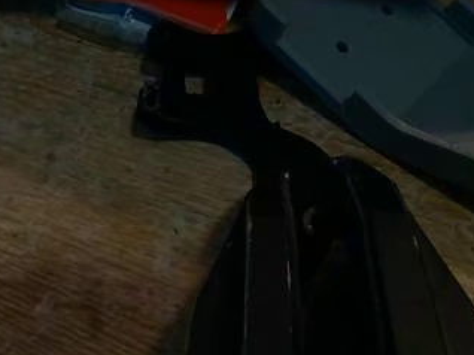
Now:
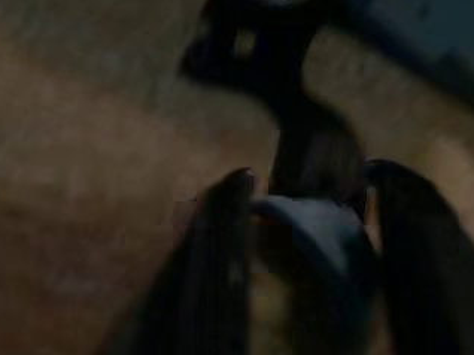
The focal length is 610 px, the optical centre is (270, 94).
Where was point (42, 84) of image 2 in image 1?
out of view
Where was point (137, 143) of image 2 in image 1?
[26, 216]
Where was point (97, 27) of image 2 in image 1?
[3, 94]
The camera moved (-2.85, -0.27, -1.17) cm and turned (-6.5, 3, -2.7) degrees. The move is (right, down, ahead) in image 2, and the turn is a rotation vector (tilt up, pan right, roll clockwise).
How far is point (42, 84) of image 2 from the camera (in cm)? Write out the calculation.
Match in image 1: out of view, so can't triangulate
Depth ≈ 14.6 cm
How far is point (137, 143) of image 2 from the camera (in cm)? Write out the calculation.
Match in image 1: (26, 216)
Lens distortion: small
With the camera's turn undone = (26, 216) rotated by (6.5, -3, 2.7) degrees = (-12, 135)
Shift in x = -12 - 137 = -149 px
Pixels from centre = -12 - 270 = -282 px
Depth = (focal length × move right - pixels from centre × move ahead) / shift = (610 × (-2.85) - (-282) × (-1.17)) / (-149) = (-1738.5 - 329.94) / (-149) = -2068.44 / (-149) = 13.9 cm
